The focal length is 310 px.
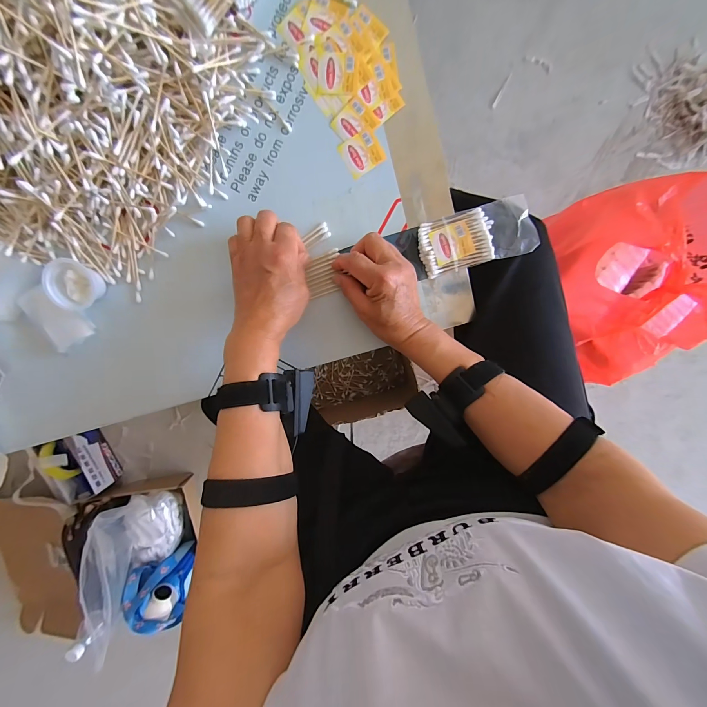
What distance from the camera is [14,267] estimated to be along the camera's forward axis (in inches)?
13.34

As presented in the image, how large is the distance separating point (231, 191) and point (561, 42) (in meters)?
0.927

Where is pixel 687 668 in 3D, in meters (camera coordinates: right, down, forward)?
(0.132, 0.124, 0.119)

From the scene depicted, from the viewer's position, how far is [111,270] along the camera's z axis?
0.359 metres

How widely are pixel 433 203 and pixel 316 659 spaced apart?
1.330ft

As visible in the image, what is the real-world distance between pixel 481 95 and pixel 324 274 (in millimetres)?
754

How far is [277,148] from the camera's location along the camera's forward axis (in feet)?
1.153

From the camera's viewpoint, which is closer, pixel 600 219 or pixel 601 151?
pixel 600 219

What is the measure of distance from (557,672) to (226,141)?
0.485 m

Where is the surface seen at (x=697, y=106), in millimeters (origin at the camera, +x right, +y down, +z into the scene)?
(819, -586, 730)

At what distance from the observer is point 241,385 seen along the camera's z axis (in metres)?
0.278

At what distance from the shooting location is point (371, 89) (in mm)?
341

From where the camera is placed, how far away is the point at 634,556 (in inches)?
6.07

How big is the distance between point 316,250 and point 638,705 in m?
0.384

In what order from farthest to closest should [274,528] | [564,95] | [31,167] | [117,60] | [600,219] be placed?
1. [564,95]
2. [600,219]
3. [31,167]
4. [117,60]
5. [274,528]

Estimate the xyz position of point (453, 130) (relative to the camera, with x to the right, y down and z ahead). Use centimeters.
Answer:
(25.6, -56.5, 79.3)

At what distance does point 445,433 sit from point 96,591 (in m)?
0.720

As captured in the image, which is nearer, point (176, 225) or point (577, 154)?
point (176, 225)

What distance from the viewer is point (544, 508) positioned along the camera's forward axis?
0.276 m

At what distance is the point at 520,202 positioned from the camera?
34.8 cm

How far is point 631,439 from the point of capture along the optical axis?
0.847m

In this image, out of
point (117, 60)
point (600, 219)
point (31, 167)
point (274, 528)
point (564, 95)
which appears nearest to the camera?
point (274, 528)
